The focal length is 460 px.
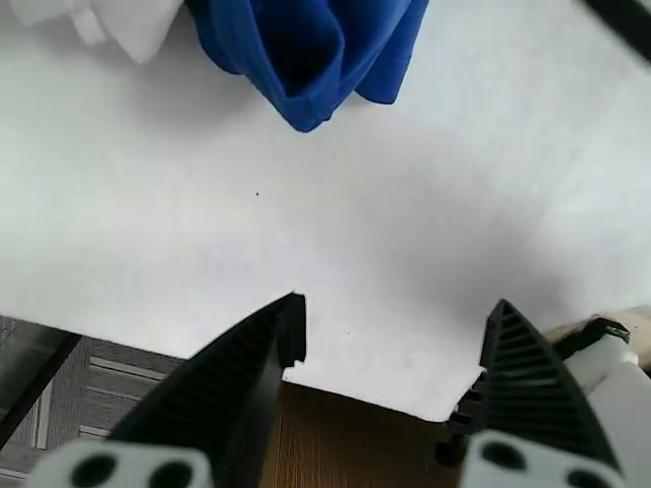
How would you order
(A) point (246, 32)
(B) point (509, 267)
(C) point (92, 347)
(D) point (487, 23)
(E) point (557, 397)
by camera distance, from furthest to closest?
(C) point (92, 347), (B) point (509, 267), (D) point (487, 23), (A) point (246, 32), (E) point (557, 397)

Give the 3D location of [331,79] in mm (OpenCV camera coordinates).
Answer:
(1, -39, 110)

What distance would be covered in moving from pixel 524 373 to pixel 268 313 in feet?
0.206

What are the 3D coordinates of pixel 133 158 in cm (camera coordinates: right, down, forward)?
(-7.5, -3.3, 18.0)

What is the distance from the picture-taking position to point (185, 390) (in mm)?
93

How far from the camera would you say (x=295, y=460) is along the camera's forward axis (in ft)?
1.091

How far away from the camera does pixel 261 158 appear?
0.182 metres

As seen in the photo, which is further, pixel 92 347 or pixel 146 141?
pixel 92 347

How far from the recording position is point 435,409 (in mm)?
244

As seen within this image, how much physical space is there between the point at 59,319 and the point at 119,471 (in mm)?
167

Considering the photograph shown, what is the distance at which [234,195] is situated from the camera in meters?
0.188

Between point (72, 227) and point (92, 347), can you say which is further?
point (92, 347)

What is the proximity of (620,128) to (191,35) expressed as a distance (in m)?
0.167

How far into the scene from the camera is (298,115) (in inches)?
4.44

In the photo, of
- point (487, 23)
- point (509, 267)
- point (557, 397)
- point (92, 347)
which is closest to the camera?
point (557, 397)

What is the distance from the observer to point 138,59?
0.152 metres

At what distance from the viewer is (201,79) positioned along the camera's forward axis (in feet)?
0.551

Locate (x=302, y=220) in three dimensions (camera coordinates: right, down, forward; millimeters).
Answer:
(-10, -10, 194)

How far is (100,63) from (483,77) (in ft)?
0.457

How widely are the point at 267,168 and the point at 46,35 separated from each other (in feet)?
0.290

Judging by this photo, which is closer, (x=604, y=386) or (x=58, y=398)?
(x=604, y=386)

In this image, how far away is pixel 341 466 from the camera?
340 mm

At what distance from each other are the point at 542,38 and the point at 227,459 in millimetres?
170
